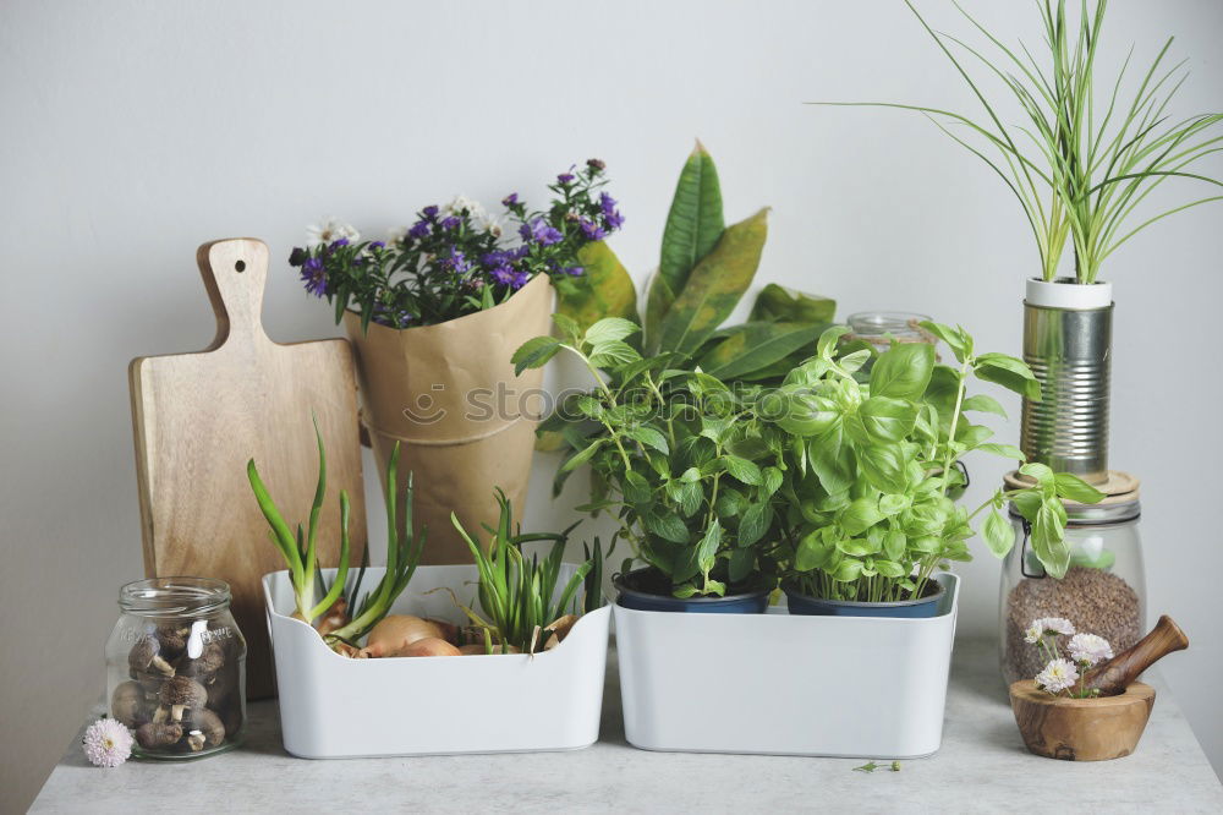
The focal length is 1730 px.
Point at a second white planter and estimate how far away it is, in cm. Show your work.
Position in the image: (787, 682)
Edges: (620, 682), (945, 682)
Size in pixels = 945 − 620 = 325 px
Actual size ≈ 23.6 cm
Depth = focal length × actual size / size in pixels = 1730 × 23.6 / 325 = 125.6 cm
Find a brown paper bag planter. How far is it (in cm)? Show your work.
Position in the image: (456, 410)
Edges: (442, 562), (464, 317)
Size in pixels = √((464 − 442)² + (562 − 317)²) = 246 px
Actual size ≈ 20.0 cm
Depth = focal length × actual size / size in pixels = 1730 × 20.0 / 246 = 140.7 cm
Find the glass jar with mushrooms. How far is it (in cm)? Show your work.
Position in the image: (177, 668)
Edges: (168, 578), (187, 758)
Size in pixels = √((187 − 168)² + (758 − 578)²) = 181 px
Actual size ≈ 13.3 cm
Depth = focal length × actual size / size in pixels = 1730 × 13.3 / 181 = 127.1 cm
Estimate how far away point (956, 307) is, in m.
1.507
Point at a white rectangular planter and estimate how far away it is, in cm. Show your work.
Position in the image: (434, 683)
Edges: (278, 678), (601, 690)
Size in pixels = √((601 − 278)² + (690 − 678)²) = 323 px
Actual size ≈ 23.5 cm
Depth = focal length × actual size / size in pixels = 1730 × 23.5 / 323 = 125.9 cm
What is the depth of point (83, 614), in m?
1.563
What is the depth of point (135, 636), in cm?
126.8
